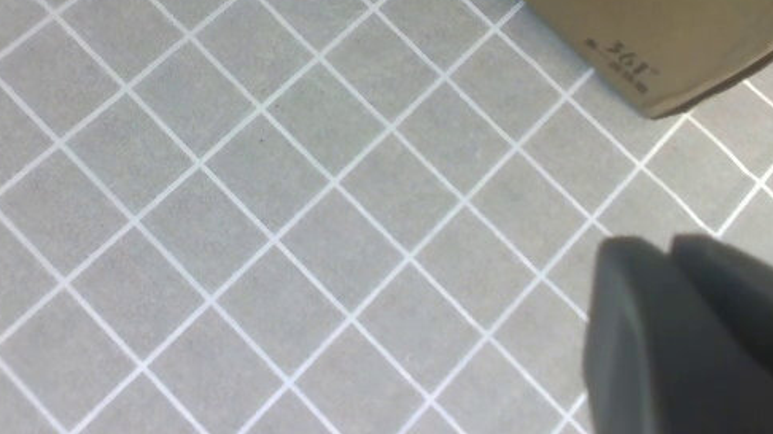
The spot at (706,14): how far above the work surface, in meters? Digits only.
0.091
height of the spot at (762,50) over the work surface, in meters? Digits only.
0.096
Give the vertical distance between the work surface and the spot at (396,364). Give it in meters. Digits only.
0.000
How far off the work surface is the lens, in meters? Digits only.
0.414
